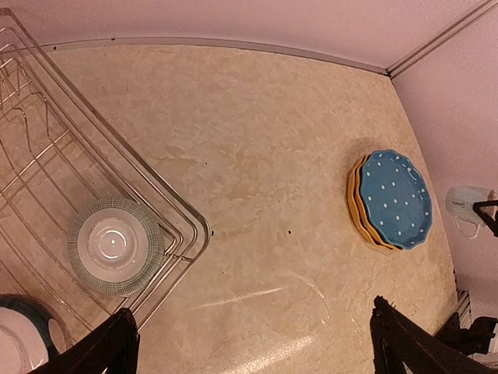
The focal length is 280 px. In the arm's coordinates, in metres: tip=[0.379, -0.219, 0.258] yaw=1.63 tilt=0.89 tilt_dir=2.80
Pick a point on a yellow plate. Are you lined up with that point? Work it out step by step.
Yellow plate: at (363, 218)
Going straight down, the gripper lands at: (165, 293)
Error right in the image ≈ 0.310 m
Error up in the image ≈ 0.109 m
Image right, in the arm's axes = (cos(yaw), sin(yaw)) = (cos(1.63), sin(1.63)) = (-0.059, 0.998)
Image up, in the arm's axes = (-sin(yaw), cos(yaw)) = (-0.998, -0.059)
Move = error right * image right + error up * image up = 0.310 * (-0.059, 0.998) + 0.109 * (-0.998, -0.059) = (-0.127, 0.303) m
Target = tip + move = (0.379, -0.219) + (-0.127, 0.303) = (0.252, 0.084) m
Distance to move = sqrt((-0.127)^2 + 0.303^2) = 0.329 m
Lined up (within 0.02 m)? 0.329 >= 0.02, so no
